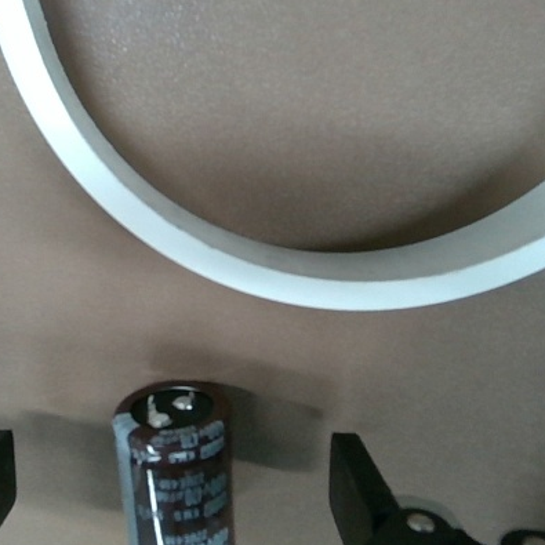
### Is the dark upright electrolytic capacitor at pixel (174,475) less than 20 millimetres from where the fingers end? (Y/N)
N.

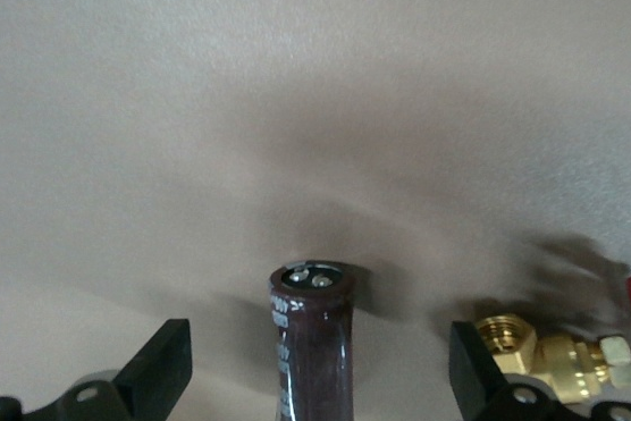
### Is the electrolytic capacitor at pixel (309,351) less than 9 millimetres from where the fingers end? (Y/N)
N.

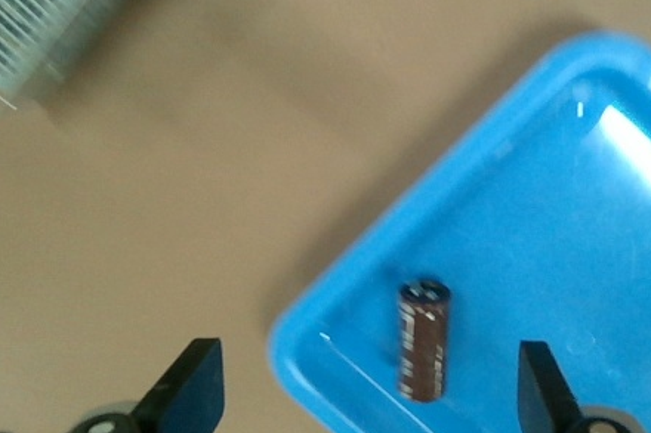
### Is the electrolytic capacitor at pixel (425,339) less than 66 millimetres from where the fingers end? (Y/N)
N.

